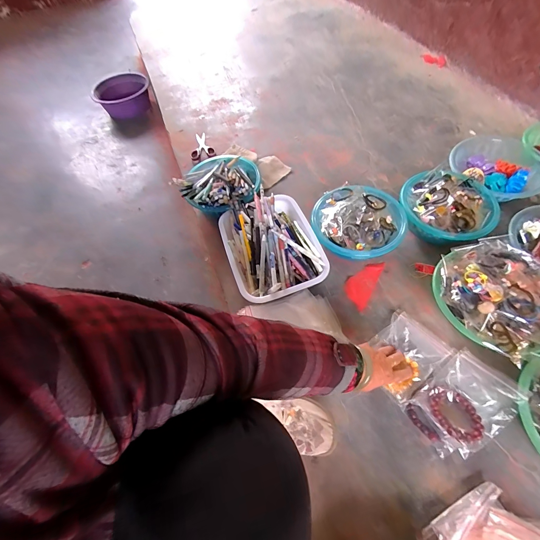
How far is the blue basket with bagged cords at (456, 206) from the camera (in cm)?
73.9
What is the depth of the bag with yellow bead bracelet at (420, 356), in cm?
59.4
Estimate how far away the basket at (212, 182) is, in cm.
84.3
